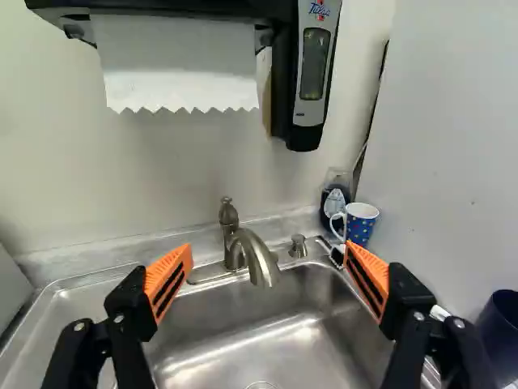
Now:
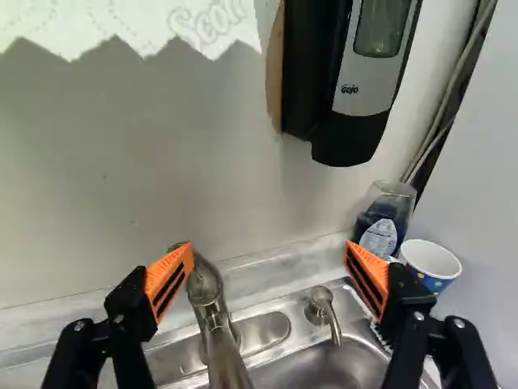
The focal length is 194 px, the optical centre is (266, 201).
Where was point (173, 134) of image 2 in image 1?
[214, 136]
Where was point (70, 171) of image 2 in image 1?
[162, 153]
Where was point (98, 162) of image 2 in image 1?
[176, 149]
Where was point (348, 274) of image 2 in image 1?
[320, 233]
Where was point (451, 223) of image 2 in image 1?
[374, 189]
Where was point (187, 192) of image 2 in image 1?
[218, 168]
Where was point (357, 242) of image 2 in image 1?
[323, 208]
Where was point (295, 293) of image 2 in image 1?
[282, 244]
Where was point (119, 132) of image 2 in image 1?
[189, 134]
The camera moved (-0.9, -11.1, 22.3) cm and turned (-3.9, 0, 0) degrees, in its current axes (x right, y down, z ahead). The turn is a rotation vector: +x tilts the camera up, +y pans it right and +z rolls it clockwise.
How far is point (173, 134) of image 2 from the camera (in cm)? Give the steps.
Same point in image 1: (214, 136)
Lens distortion: small
Without the rotation = (214, 136) rotated by (3.9, 0, 0) degrees = (213, 121)
Shift in x = 213 - 173 = 40 px
Pixels from centre = 213 - 266 = -53 px
Depth = (focal length * move right - pixels from centre * move ahead) / shift = (194 * (-0.9) - (-53) * 22.3) / 40 = (-174.6 - (-1181.9)) / 40 = 1007.3 / 40 = 25.2 cm
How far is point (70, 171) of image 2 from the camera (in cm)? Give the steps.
Same point in image 1: (162, 153)
Lens distortion: small
Without the rotation = (162, 153) rotated by (3.9, 0, 0) degrees = (160, 139)
Shift in x = 160 - 70 = 90 px
Pixels from centre = 160 - 266 = -106 px
Depth = (focal length * move right - pixels from centre * move ahead) / shift = (194 * (-0.9) - (-106) * 22.3) / 90 = (-174.6 - (-2363.8)) / 90 = 2189.2 / 90 = 24.3 cm
